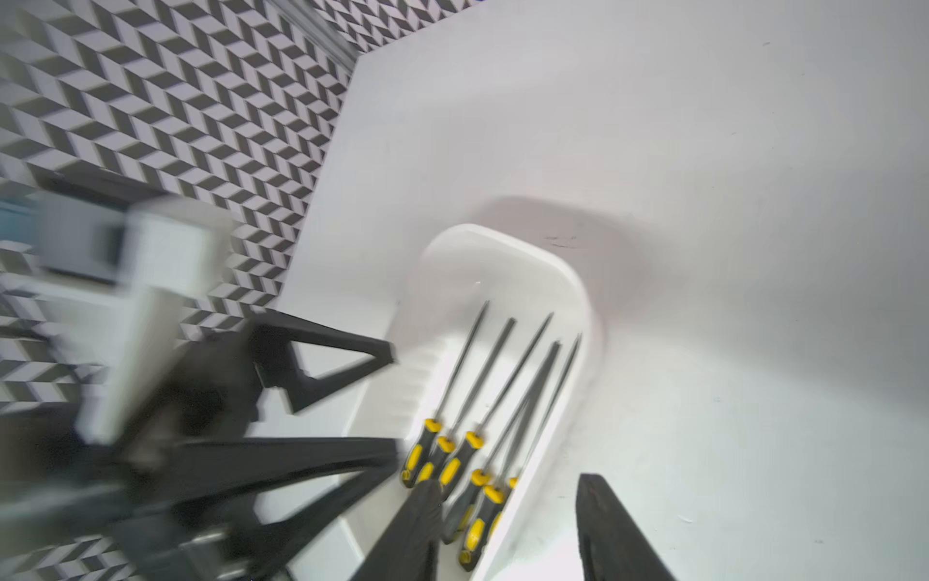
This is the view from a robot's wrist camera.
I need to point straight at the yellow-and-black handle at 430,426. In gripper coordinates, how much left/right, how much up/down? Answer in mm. 43 mm left, then 136 mm down
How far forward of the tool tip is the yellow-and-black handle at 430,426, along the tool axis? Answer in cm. 14.8 cm
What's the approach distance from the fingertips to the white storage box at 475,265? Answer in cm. 21.8 cm
